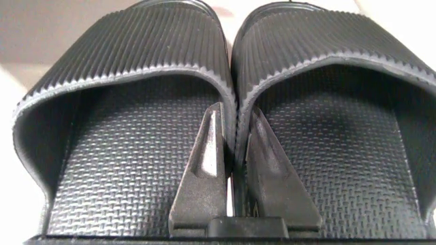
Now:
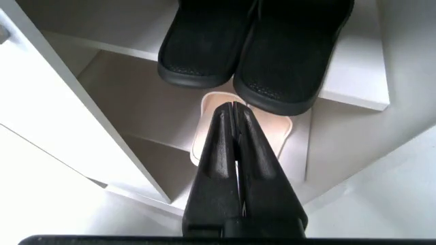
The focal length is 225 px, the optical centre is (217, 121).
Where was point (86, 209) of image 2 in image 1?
out of view
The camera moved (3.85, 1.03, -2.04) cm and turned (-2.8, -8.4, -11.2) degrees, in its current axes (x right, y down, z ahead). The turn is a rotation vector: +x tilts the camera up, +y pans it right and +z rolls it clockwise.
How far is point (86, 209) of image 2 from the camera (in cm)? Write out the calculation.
Same point in image 1: out of view, so can't triangulate
Depth ≈ 81.4 cm
